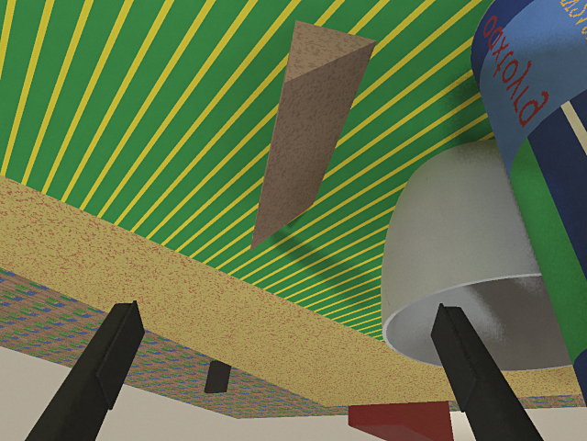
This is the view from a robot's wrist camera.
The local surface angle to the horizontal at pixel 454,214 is 85°.
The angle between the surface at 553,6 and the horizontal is 90°.
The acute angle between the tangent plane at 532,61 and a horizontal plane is 90°.
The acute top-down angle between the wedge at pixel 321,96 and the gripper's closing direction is 79°.
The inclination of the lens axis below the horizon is 37°.
